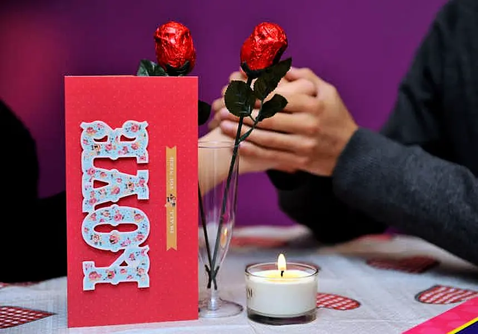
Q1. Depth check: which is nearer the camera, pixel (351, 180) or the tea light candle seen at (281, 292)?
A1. The tea light candle seen at (281, 292).

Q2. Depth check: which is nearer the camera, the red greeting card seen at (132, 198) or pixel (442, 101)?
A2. The red greeting card seen at (132, 198).

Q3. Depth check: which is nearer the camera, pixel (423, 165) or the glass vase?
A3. The glass vase.

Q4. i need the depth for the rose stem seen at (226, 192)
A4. 1.048 m.

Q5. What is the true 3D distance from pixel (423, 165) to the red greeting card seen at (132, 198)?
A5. 0.372 m.

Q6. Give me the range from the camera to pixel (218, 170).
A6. 1.038 m.

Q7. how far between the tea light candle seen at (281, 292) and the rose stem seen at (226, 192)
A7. 0.113 m.

